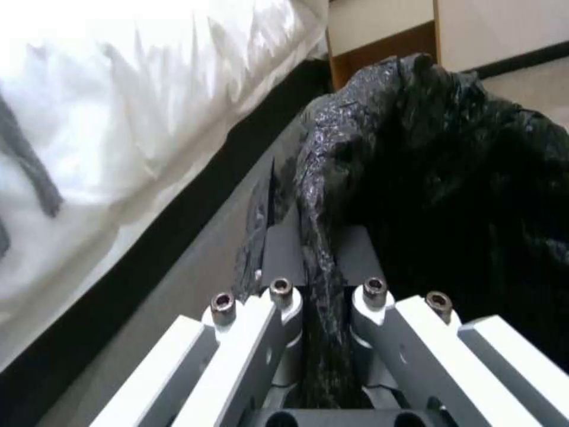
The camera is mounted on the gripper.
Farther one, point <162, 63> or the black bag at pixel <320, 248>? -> point <162, 63>
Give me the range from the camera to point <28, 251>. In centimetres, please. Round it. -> about 28 centimetres
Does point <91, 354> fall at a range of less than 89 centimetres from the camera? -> yes
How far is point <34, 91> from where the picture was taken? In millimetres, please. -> about 299 millimetres
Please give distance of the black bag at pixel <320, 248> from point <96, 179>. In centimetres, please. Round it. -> about 34 centimetres
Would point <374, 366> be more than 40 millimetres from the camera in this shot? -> yes
